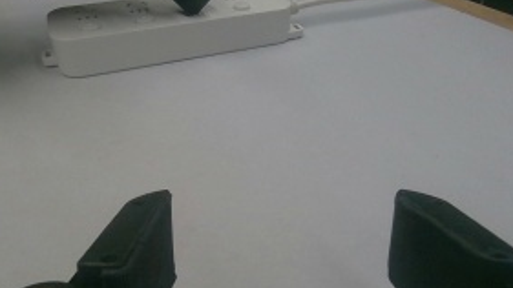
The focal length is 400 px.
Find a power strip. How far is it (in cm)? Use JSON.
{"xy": [117, 35], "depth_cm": 30.0}
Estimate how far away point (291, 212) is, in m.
0.216
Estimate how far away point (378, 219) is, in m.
0.213
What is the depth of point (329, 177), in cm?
23.5
